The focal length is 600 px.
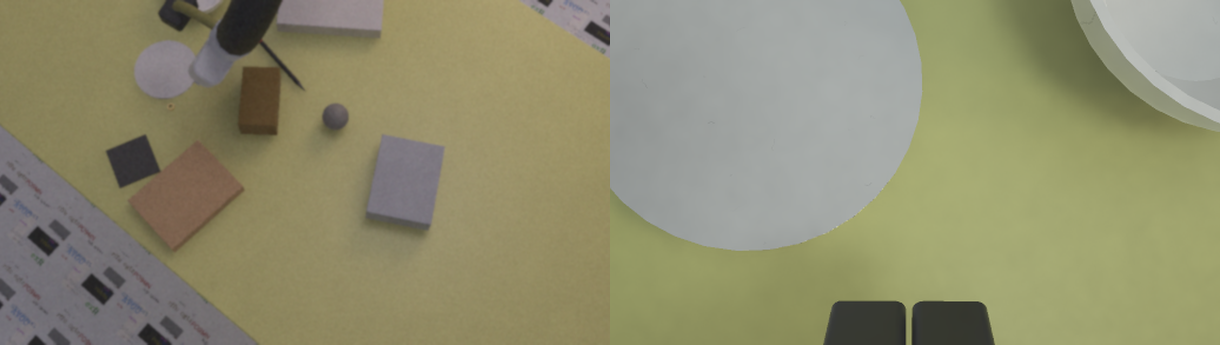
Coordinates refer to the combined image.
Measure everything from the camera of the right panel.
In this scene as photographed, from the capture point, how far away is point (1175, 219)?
18.4cm

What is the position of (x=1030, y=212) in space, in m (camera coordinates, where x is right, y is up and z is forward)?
(0.034, -0.012, 0.179)

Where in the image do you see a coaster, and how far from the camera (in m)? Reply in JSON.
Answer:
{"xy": [745, 81], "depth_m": 0.170}

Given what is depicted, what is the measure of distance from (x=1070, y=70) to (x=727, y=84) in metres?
0.103

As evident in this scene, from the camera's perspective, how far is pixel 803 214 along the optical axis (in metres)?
0.167

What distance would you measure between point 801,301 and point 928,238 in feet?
0.134

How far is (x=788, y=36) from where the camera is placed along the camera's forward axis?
17.4cm

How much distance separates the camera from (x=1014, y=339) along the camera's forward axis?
0.173 metres

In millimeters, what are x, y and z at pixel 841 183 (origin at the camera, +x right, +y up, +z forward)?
(-21, -3, 170)

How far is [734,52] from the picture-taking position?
171 millimetres

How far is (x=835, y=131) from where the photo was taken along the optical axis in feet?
0.562

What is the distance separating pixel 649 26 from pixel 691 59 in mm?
15

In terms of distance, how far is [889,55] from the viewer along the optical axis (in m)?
0.176

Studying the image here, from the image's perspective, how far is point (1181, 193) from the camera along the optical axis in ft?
0.609
